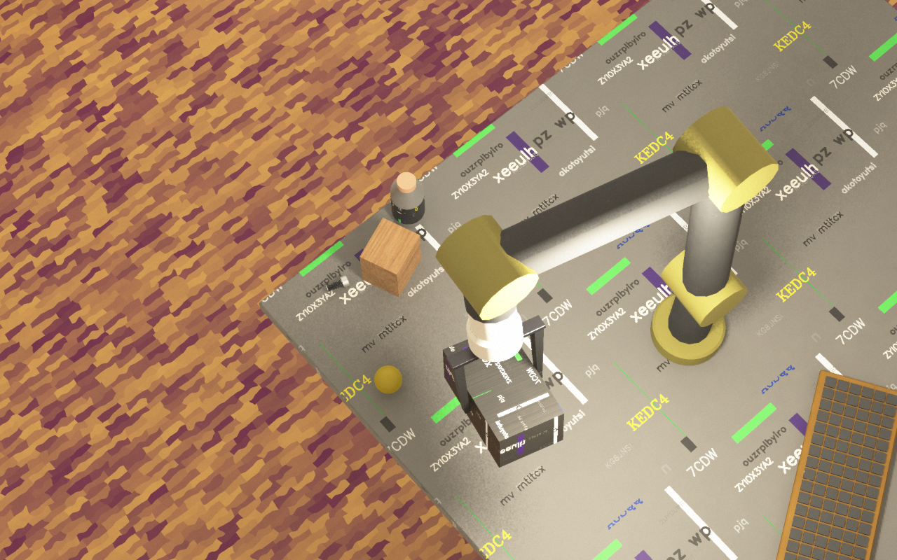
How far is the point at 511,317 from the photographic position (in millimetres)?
1967

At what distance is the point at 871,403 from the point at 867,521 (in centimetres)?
18.5

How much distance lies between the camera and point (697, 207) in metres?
2.00

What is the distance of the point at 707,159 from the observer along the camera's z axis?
6.133 feet

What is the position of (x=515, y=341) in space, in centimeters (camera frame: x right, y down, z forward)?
(8.3, 7.7, 200.0)

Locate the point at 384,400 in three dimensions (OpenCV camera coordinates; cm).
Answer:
(-9.8, 18.3, 245.3)

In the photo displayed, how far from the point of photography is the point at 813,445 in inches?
94.63

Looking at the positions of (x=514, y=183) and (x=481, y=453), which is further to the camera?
(x=514, y=183)

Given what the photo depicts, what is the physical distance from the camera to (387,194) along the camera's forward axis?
3638 mm

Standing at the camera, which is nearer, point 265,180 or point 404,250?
point 404,250

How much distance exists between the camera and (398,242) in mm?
2458

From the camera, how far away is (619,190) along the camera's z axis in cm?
188.1

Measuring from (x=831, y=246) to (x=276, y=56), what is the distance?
1663 mm

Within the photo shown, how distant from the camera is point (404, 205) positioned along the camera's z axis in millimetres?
2491

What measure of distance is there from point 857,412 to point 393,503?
1.21 metres

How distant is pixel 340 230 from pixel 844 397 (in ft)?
4.82

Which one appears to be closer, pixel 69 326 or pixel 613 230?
pixel 613 230
